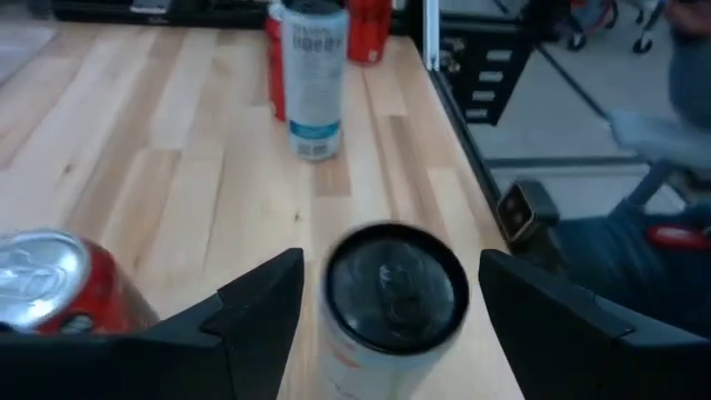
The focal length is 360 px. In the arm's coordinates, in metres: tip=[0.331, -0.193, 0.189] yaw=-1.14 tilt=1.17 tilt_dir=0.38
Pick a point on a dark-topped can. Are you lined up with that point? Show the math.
Dark-topped can: pixel (396, 291)
Where the gripper would land, going straight down: (379, 309)
Offset right in the picture ≈ 0.006 m
Offset up in the picture ≈ 0.007 m
Picture right, in the arm's axes = (cos(yaw), sin(yaw)) = (cos(-1.14), sin(-1.14)) = (0.418, -0.909)
Picture up, in the arm's axes = (-sin(yaw), cos(yaw)) = (0.909, 0.418)
Move = offset right · picture right + offset up · picture up = 0.006 · (0.418, -0.909) + 0.007 · (0.909, 0.418) = (0.009, -0.003) m
Target = tip + move = (0.331, -0.193) + (0.009, -0.003) = (0.340, -0.196) m
Length of the move = √(0.009² + (-0.003)²) = 0.009 m
Lined up (within 0.02 m)? 0.009 < 0.02, so yes
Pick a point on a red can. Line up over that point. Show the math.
Red can: pixel (46, 282)
Where the gripper would land, going straight down: (379, 309)
Offset right in the picture ≈ -0.139 m
Offset up in the picture ≈ 0.022 m
Picture right, in the arm's axes = (cos(yaw), sin(yaw)) = (cos(-1.14), sin(-1.14)) = (0.418, -0.909)
Picture up, in the arm's axes = (-sin(yaw), cos(yaw)) = (0.909, 0.418)
Move = offset right · picture right + offset up · picture up = -0.139 · (0.418, -0.909) + 0.022 · (0.909, 0.418) = (-0.038, 0.136) m
Target = tip + move = (0.331, -0.193) + (-0.038, 0.136) = (0.293, -0.057) m
Length of the move = √((-0.038)² + 0.136²) = 0.141 m
Lined up already (within 0.02 m)? 0.141 ≥ 0.02, so no
